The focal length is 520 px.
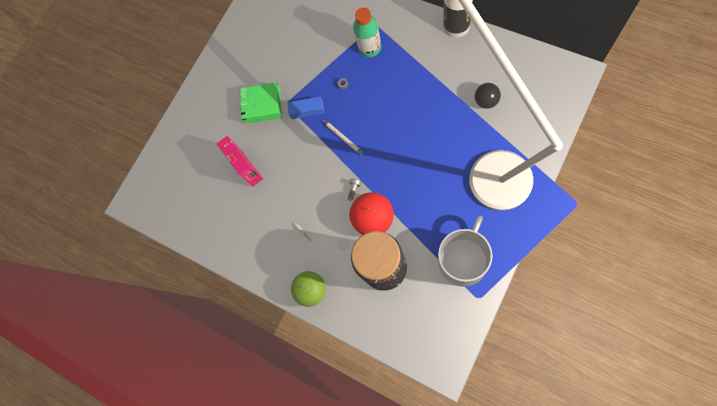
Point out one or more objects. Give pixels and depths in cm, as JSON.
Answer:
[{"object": "mug", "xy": [465, 256], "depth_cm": 94.2}, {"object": "jar", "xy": [379, 260], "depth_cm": 81.5}, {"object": "pen", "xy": [343, 138], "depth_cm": 103.1}, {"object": "ball", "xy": [487, 96], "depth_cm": 97.2}]

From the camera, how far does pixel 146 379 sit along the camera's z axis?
686 millimetres

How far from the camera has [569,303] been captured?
1586 mm

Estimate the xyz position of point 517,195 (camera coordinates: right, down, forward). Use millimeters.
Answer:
(290, -13, 943)

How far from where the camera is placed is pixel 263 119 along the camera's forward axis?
3.508 ft

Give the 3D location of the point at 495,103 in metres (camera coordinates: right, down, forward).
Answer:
(0.261, -0.189, 0.983)

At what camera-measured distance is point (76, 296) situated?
918 millimetres

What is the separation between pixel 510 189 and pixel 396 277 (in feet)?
0.917

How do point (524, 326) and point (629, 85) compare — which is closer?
point (524, 326)

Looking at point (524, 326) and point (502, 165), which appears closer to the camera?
point (502, 165)

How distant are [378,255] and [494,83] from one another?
1.474ft

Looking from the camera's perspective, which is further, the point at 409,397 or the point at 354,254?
the point at 409,397

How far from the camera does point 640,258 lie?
159.0 centimetres

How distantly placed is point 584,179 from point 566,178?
0.057 metres

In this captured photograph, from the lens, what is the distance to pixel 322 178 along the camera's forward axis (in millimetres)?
1026

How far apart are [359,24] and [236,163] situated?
0.354 m

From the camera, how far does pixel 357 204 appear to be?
3.052 ft

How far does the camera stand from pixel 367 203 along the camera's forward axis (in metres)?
0.922
